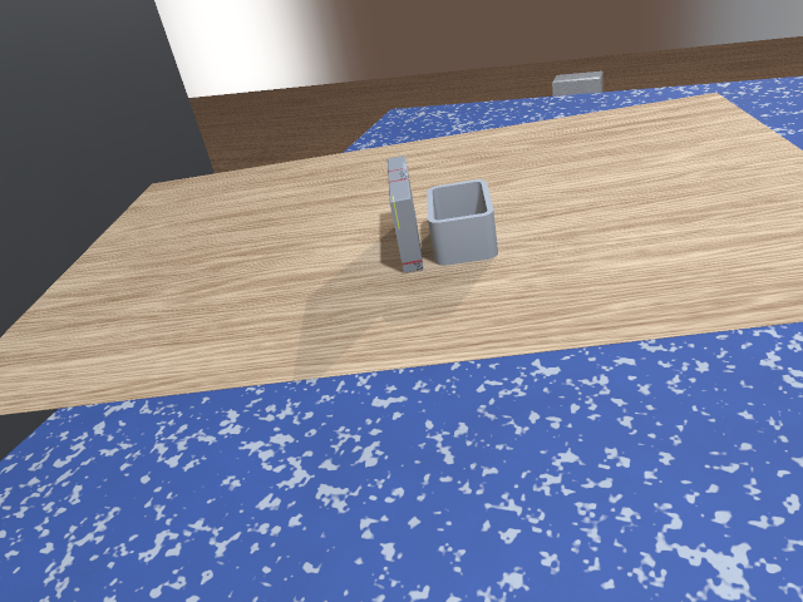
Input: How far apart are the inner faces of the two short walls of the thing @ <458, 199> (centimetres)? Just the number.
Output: 6.2
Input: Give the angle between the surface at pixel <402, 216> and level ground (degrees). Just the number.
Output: 90
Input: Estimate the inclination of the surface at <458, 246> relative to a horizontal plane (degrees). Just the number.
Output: 90
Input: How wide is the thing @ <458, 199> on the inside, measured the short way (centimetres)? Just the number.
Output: 3.9
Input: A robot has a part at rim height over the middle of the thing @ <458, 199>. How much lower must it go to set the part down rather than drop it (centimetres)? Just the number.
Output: 3.1
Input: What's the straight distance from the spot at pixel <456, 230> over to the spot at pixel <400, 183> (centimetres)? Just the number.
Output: 5.5
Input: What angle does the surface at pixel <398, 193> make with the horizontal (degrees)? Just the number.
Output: 1
